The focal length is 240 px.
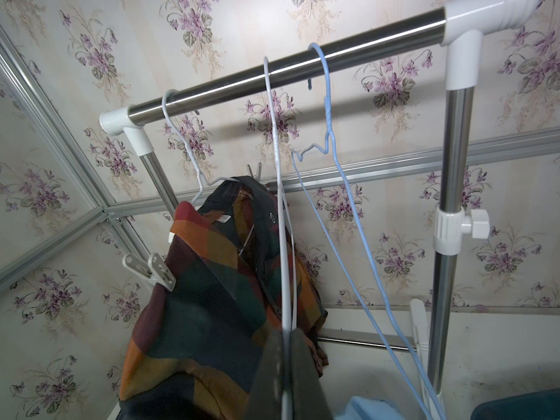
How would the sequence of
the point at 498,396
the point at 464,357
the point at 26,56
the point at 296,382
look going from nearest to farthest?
the point at 296,382, the point at 498,396, the point at 464,357, the point at 26,56

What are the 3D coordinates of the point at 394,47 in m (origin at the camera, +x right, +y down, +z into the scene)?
(0.093, -0.122, 0.186)

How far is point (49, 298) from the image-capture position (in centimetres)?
56.7

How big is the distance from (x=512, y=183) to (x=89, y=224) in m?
0.981

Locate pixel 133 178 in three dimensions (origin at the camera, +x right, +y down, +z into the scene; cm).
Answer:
(-39.2, -7.9, 64.0)

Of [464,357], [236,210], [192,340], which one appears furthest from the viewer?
[464,357]

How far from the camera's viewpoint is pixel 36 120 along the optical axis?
561 mm

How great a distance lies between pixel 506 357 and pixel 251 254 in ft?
1.825

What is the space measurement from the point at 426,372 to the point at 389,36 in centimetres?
54.3

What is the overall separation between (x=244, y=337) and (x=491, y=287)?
0.613 meters

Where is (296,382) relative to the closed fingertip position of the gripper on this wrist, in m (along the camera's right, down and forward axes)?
(0.002, -0.004, -0.028)

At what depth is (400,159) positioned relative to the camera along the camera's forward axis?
44.5 centimetres

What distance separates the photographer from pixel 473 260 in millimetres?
544

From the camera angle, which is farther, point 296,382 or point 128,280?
point 128,280

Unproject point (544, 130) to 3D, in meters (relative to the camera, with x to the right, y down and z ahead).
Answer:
(0.446, -0.125, 0.385)

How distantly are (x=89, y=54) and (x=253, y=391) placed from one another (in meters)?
0.690

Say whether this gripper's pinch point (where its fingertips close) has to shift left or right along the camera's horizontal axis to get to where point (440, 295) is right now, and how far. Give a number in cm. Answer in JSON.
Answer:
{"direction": "right", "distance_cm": 20.5}

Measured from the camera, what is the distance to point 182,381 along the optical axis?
0.840 feet

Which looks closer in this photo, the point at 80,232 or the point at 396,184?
the point at 396,184

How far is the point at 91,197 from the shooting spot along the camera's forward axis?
65.2 cm

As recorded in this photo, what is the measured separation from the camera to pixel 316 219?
58.8cm

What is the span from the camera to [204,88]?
25.2 centimetres

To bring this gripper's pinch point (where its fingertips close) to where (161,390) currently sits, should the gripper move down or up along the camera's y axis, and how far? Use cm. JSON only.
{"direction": "down", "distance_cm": 11.1}

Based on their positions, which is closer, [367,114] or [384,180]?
[367,114]

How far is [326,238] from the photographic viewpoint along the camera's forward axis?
0.606 m

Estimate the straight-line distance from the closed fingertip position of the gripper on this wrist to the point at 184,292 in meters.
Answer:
0.196

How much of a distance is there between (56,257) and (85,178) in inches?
7.57
